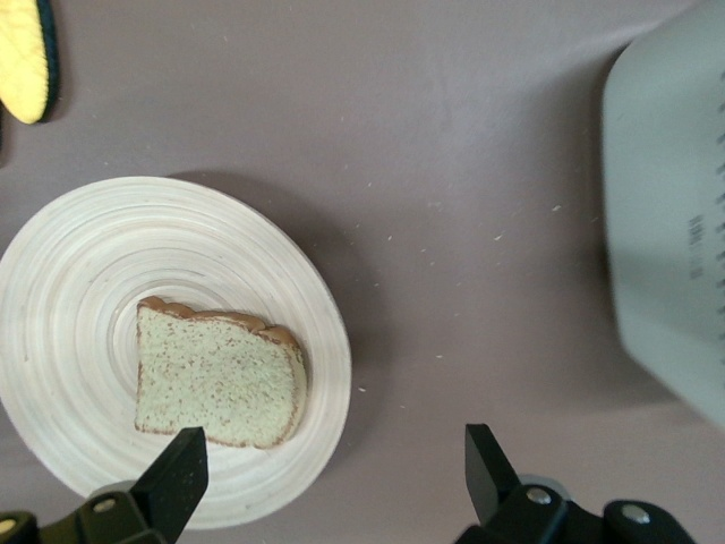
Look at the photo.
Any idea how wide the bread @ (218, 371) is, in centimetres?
approx. 14.1 centimetres
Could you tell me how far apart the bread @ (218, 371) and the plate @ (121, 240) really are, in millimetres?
approx. 127 millimetres
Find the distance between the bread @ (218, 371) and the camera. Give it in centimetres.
approx. 34.9 centimetres
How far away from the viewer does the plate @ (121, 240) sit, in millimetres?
approx. 342 millimetres
